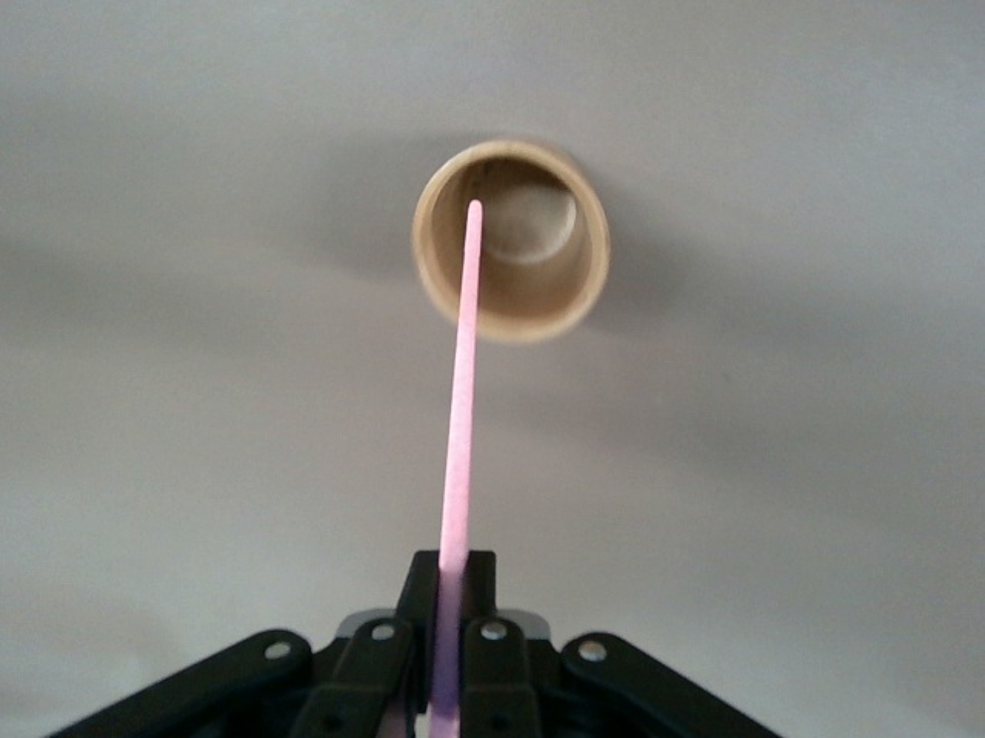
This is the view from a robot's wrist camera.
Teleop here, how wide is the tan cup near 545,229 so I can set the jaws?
around 3.2 inches
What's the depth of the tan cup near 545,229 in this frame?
around 13.9 inches
